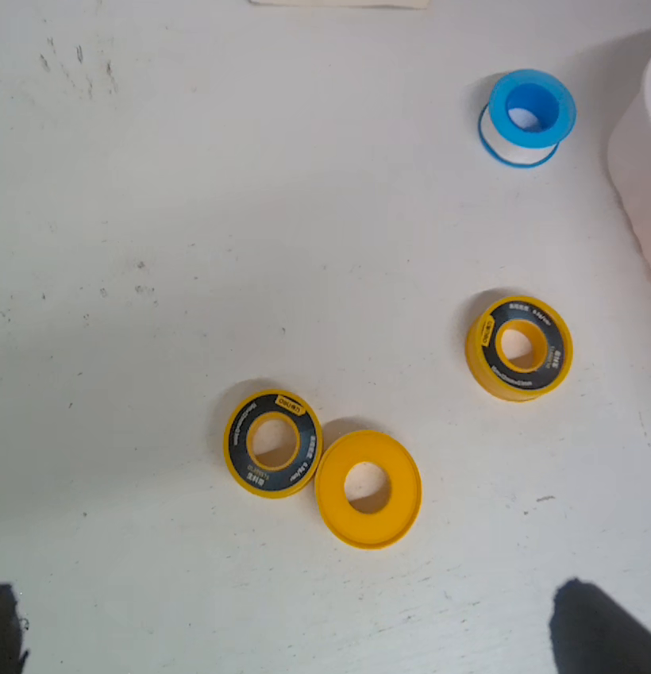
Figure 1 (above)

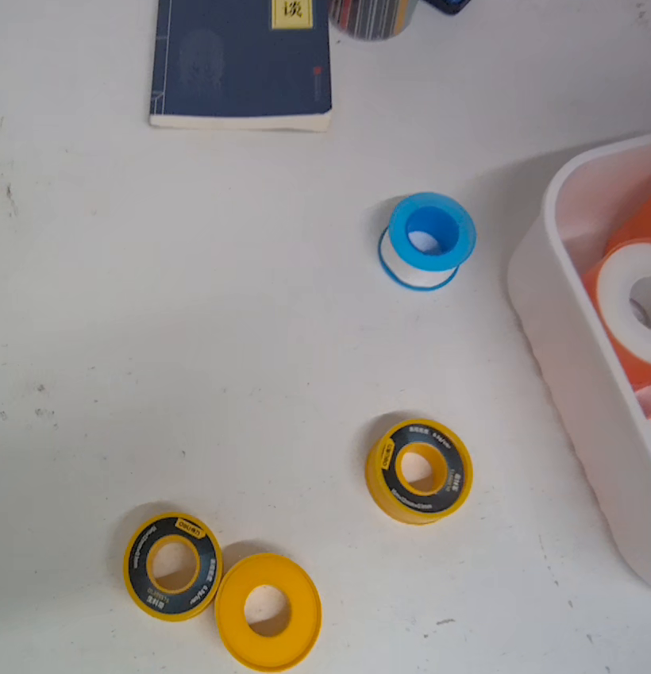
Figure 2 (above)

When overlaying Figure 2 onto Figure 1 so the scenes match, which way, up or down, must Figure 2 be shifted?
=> up
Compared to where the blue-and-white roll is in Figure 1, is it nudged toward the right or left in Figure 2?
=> left
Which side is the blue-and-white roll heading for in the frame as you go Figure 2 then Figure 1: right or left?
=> right
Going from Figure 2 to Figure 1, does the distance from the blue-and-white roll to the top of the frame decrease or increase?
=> decrease
